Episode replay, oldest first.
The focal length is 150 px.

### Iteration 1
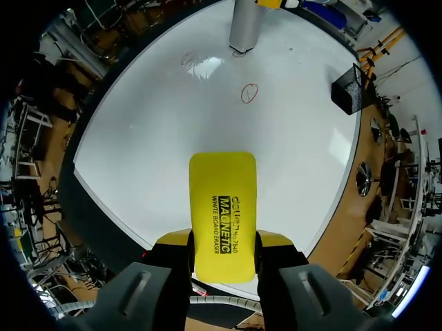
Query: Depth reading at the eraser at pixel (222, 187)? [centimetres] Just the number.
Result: 9.6

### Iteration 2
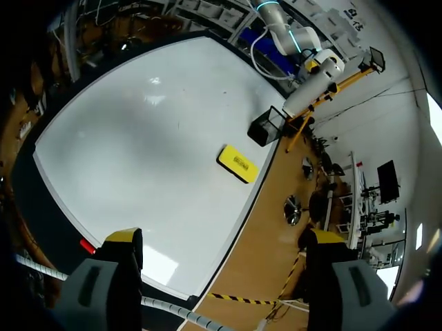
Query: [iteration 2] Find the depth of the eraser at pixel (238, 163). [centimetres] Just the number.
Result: 36.3
